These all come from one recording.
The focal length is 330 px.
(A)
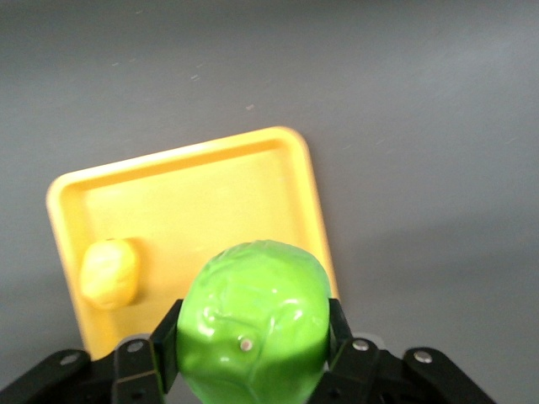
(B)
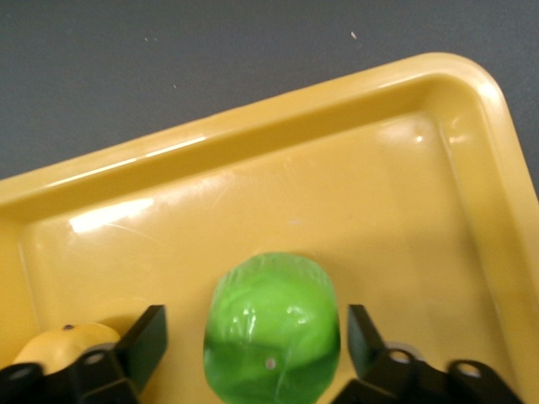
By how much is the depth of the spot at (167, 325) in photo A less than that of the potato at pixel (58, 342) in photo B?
2.9 cm.

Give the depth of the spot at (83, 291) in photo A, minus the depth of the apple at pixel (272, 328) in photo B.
25.4 cm.

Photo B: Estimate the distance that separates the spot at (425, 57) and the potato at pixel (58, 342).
24.3 cm.

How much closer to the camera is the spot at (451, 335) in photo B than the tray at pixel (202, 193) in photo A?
23.3 cm.

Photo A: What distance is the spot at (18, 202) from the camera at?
43.5 cm.

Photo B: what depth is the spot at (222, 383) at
13.4 cm.

